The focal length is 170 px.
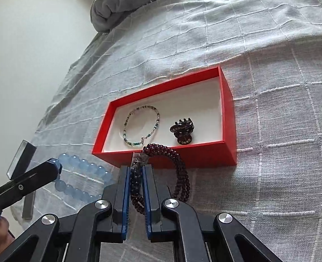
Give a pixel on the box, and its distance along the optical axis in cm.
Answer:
(226, 107), 15.5 cm

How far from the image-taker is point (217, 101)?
17.3 cm

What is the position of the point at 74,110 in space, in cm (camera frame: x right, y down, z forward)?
(-27.6, -6.4, 50.7)

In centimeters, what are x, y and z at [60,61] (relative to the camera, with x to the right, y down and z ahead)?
(-88.5, -62.8, 128.1)

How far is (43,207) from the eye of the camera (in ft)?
1.14

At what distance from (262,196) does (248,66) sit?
6.66 inches

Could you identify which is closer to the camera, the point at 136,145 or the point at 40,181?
the point at 40,181

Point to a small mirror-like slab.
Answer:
[21, 158]

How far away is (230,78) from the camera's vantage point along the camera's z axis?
0.736 feet

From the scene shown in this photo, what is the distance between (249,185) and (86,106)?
1.488 ft

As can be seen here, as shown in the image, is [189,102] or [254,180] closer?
[254,180]

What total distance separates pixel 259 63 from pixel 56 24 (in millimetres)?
1761

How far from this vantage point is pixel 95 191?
0.887ft

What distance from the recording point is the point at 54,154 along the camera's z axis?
44.1 cm

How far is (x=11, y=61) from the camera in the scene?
0.90 m

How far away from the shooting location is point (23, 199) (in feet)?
1.45

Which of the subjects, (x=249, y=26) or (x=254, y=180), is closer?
(x=254, y=180)

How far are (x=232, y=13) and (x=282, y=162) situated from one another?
0.31m

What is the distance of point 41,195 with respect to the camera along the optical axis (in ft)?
1.24

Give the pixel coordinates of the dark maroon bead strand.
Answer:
(171, 172)
